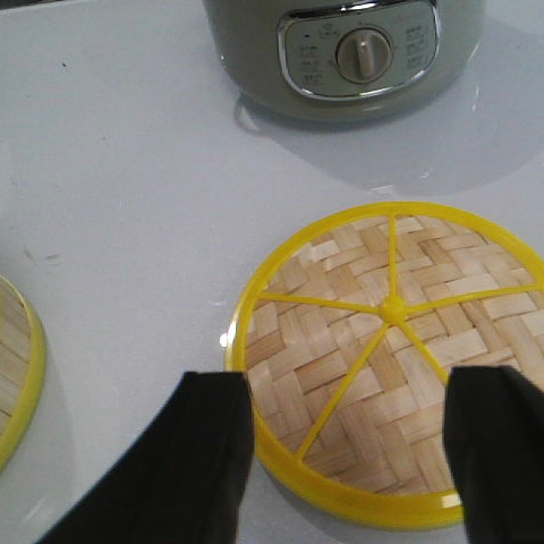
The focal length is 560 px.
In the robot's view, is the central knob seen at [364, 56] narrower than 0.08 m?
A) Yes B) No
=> A)
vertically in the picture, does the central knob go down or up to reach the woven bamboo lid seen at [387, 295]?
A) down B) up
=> A)
